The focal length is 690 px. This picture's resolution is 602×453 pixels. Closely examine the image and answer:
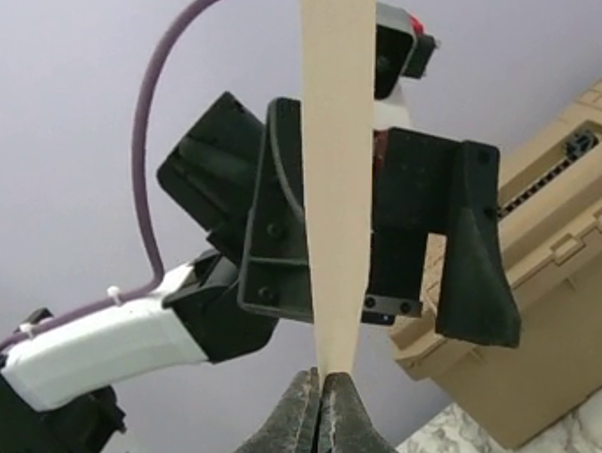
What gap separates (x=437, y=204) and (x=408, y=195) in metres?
0.018

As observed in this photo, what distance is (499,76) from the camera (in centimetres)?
85.7

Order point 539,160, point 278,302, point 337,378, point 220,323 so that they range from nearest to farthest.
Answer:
point 337,378
point 278,302
point 220,323
point 539,160

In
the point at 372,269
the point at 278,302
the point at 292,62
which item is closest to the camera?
the point at 278,302

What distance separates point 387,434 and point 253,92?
505 mm

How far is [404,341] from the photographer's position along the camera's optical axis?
0.680 m

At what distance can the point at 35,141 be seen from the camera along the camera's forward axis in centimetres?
85.3

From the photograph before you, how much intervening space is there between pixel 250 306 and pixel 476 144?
145mm

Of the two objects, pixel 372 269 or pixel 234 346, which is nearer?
pixel 372 269

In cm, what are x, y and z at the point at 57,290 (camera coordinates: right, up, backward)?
(-30.9, -8.3, -89.6)

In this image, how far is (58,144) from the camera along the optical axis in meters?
0.854

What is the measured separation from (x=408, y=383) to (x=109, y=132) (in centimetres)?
50.9

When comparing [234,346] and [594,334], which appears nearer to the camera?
[234,346]

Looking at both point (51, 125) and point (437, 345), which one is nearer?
point (437, 345)

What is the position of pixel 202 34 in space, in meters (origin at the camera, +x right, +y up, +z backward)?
(-0.112, 0.221, -0.834)

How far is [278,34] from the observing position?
83.4 centimetres

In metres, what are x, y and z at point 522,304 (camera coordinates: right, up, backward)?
(0.213, -0.075, -0.644)

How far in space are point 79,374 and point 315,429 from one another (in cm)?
46.7

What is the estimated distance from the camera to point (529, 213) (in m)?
0.654

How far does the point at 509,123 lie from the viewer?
87.0 cm

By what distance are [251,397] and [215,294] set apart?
53.9 centimetres

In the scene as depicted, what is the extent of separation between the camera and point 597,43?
847 millimetres

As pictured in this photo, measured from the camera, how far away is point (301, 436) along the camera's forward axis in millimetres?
103
